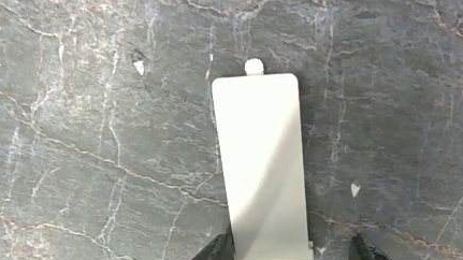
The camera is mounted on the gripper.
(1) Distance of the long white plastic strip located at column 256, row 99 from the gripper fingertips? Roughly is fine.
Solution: 2 inches
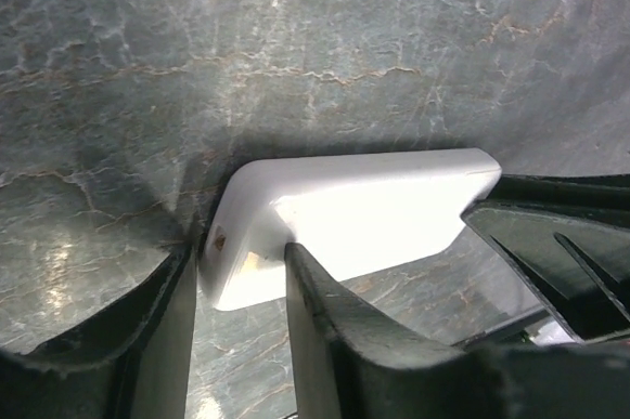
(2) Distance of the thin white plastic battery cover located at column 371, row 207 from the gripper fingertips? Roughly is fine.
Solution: 2 inches
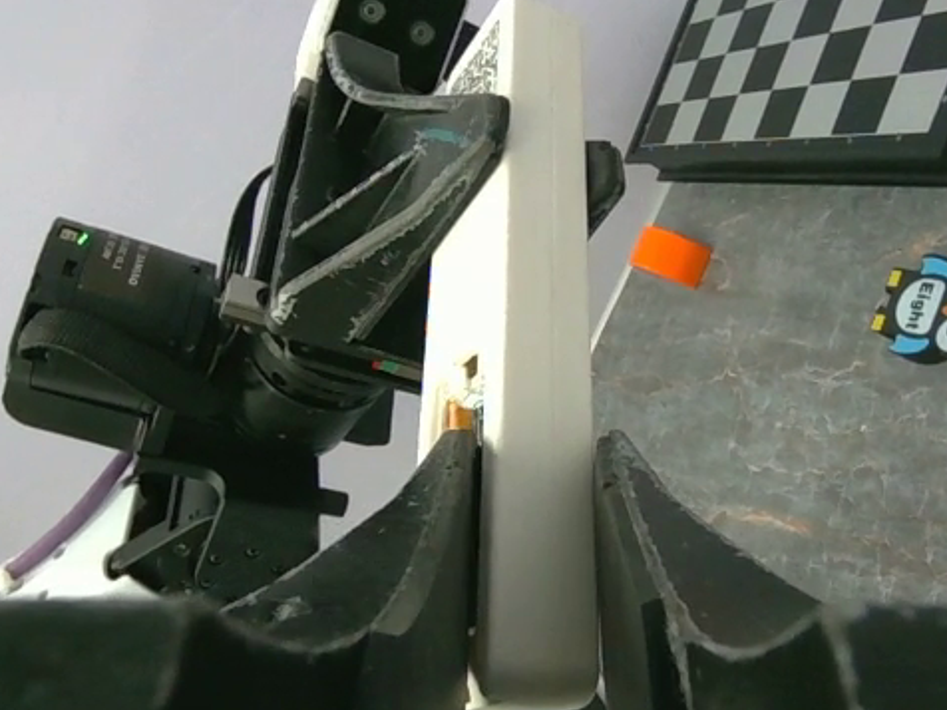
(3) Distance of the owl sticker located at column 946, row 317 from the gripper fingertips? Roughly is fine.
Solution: 13 inches
